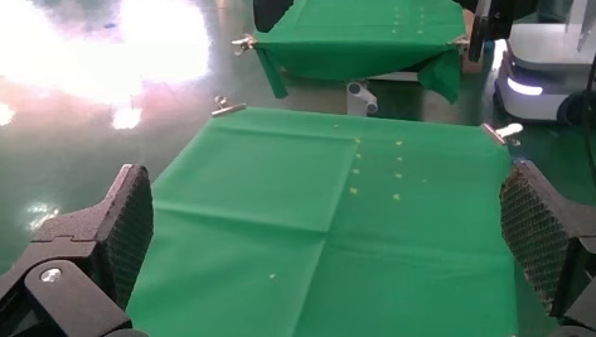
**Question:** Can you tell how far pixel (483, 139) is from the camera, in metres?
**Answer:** I'd say 1.071 m.

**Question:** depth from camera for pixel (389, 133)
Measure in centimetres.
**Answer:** That's 108.6 cm.

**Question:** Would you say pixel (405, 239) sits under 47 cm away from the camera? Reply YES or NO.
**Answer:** NO.

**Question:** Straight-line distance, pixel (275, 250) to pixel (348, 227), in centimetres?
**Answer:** My estimate is 12.2 cm.

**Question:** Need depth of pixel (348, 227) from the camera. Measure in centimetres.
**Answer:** Looks like 85.3 cm.

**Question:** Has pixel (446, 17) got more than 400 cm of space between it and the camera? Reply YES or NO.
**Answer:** NO.

